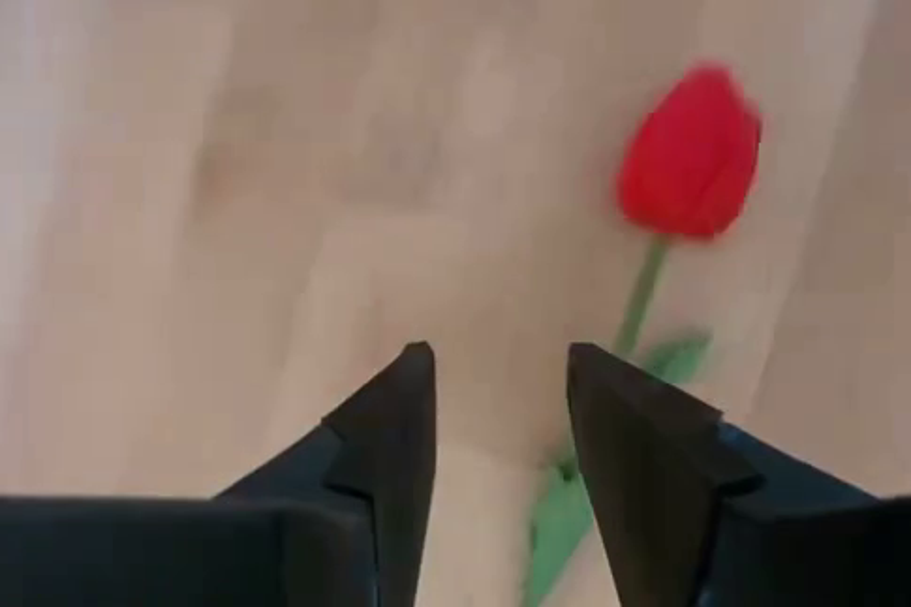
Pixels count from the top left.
Does the tulip @ (690, 153) appear on the left or right relative to the tool tip? Answer: Easy: right.
What forward advance puts the fingertips level with the tulip @ (690, 153)? Answer: About 80 millimeters.
Per the end effector's camera, does it need to go up or down to point at the tulip @ (690, 153)? Answer: Should be up.
